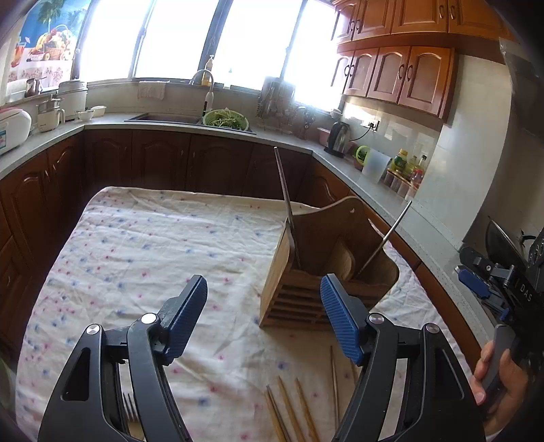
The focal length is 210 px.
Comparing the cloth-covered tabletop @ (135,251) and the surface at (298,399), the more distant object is the cloth-covered tabletop @ (135,251).
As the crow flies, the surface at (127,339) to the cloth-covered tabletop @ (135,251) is twelve inches.
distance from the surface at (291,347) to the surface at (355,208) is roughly eight inches
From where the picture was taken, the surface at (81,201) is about thirty-nine inches away.
